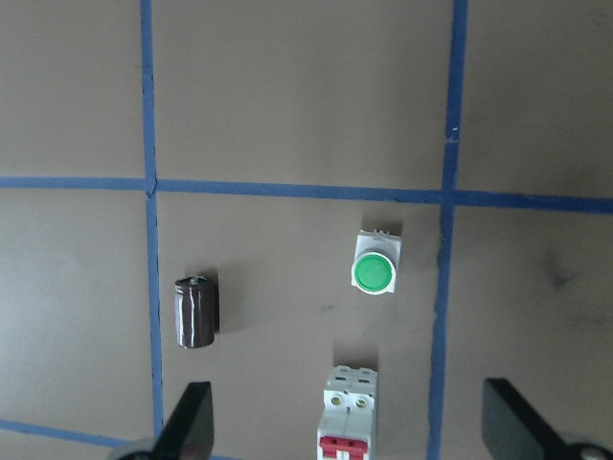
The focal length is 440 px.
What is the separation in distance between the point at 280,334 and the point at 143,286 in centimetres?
12.7

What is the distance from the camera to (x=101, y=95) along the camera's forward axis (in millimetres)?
363

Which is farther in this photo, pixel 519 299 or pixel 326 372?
pixel 326 372

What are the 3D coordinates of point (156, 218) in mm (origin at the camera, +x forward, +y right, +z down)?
(370, -129, -9)

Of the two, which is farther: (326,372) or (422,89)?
(326,372)

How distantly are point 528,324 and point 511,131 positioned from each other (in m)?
0.139

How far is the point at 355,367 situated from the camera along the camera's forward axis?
1.153 ft

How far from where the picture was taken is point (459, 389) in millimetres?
339

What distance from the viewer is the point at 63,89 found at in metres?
0.369

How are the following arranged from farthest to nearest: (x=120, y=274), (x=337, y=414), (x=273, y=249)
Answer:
1. (x=120, y=274)
2. (x=273, y=249)
3. (x=337, y=414)

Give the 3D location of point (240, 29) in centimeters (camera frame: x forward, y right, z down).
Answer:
(33.3, -5.3, -15.1)

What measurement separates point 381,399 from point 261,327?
111 mm

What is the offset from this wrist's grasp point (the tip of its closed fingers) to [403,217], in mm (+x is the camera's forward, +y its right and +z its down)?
(169, 57, -68)

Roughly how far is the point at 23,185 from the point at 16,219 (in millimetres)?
33

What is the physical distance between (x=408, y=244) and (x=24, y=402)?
0.394 metres

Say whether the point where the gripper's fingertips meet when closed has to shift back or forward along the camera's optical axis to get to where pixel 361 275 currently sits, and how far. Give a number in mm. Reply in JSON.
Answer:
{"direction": "forward", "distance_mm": 118}

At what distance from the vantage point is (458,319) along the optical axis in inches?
13.05

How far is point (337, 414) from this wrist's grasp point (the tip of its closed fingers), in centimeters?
16.4

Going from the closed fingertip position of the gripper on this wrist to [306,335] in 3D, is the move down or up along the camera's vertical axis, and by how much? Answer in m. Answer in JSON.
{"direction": "down", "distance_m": 0.028}

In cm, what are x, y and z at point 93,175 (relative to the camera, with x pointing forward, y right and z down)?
(37.5, -18.4, -4.5)

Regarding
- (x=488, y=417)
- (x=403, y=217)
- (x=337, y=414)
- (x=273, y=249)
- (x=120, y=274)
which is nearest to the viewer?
(x=488, y=417)

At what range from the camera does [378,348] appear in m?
0.347

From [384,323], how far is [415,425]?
0.086m

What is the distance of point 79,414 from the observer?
0.415 meters

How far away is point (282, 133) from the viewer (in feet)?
1.109

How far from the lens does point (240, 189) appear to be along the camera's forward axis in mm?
350

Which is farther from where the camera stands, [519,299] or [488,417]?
[519,299]
